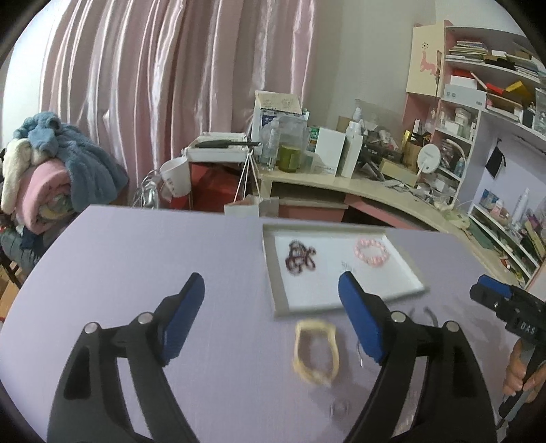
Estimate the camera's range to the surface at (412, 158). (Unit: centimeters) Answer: 97.7 cm
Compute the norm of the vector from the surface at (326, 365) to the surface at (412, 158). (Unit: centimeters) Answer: 120.1 cm
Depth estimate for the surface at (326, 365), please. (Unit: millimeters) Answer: 204 mm
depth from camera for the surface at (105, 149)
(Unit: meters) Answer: 0.833 m
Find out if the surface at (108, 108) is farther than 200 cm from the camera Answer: No
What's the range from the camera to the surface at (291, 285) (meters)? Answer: 0.311 m
